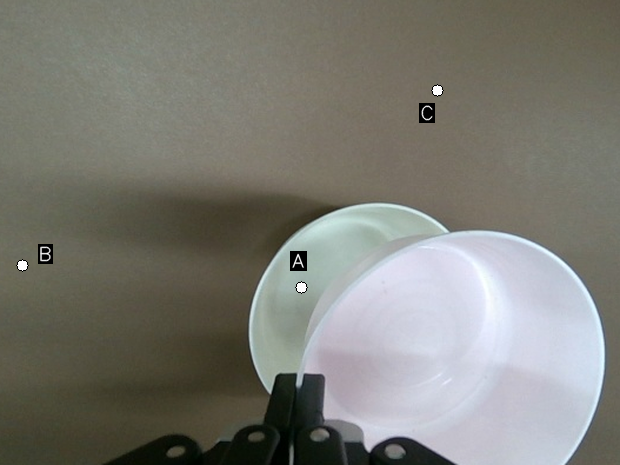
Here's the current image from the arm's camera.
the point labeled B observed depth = 9.0 in.
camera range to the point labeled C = 10.1 in.
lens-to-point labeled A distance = 10.1 in.
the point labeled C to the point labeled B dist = 9.3 in.
